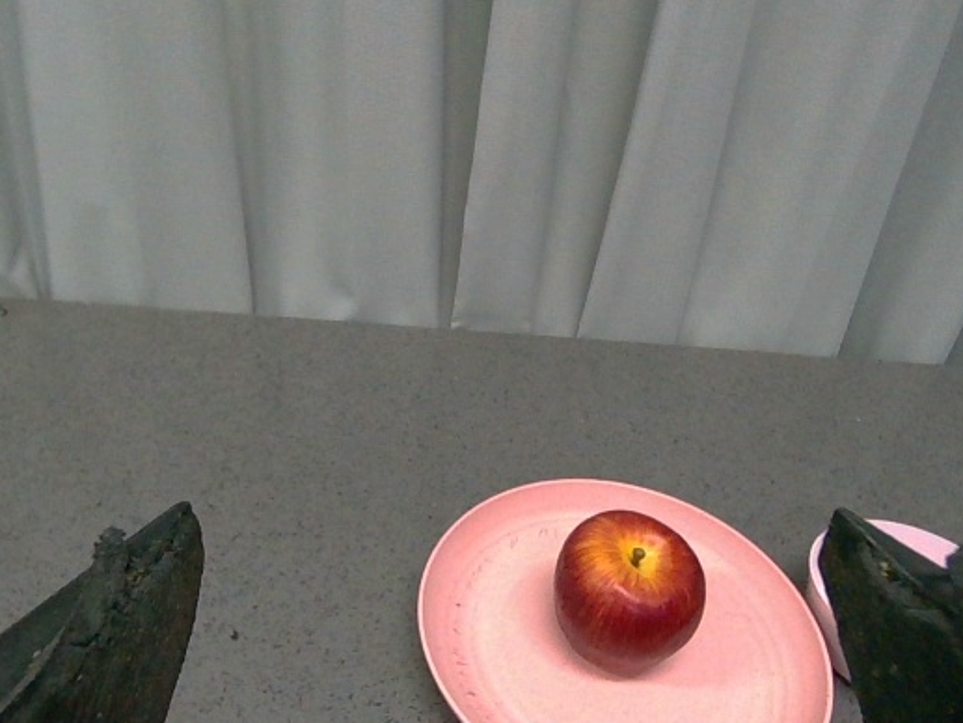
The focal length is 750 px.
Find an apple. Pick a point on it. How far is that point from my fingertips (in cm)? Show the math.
Where the fingertips would meet: pixel (511, 530), depth ~ 10.2 cm
Apple: pixel (630, 584), depth ~ 37.7 cm
Forward = object depth - fingertip depth = 37.7 - 10.2 = 27.5 cm
Right of the fingertips ~ 8.8 cm
Down from the fingertips ~ 7.8 cm
Straight-line distance = sqrt(forward**2 + right**2 + down**2) = sqrt(27.5**2 + 8.8**2 + 7.8**2) = 29.9 cm
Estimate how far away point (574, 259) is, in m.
0.708
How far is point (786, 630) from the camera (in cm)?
42.4
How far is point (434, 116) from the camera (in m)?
0.639
